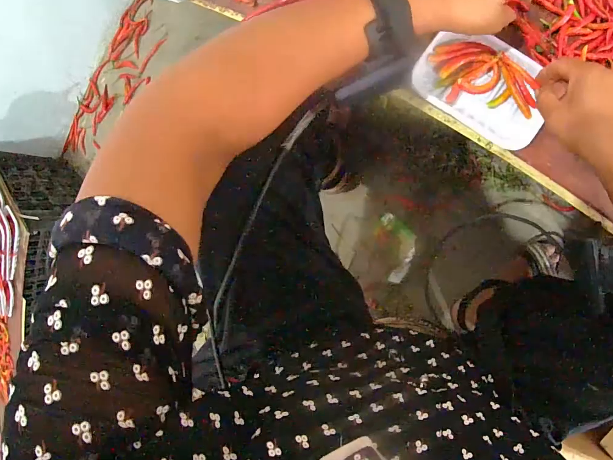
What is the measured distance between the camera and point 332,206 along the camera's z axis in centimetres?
67.3

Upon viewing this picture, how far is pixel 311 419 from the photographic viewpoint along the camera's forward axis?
0.18 metres

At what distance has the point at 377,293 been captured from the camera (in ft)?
2.17

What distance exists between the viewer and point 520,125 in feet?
1.02

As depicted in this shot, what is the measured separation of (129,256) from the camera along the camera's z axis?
0.490 feet

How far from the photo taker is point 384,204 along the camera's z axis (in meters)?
0.64

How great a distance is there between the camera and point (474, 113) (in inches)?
12.82

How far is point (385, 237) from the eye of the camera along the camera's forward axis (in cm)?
64.5
